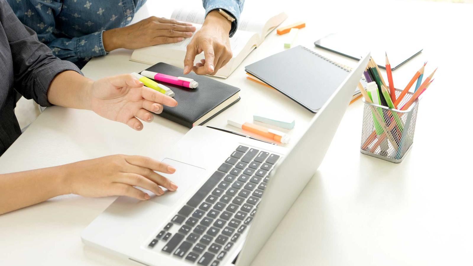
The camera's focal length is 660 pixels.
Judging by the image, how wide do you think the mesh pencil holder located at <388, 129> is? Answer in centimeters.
8.5

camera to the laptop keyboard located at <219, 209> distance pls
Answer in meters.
0.889

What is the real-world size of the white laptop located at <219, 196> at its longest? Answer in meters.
0.426

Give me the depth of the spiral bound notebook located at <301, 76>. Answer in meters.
1.208

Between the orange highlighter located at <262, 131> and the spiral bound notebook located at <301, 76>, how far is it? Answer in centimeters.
19.6

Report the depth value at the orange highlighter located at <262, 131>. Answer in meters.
1.060

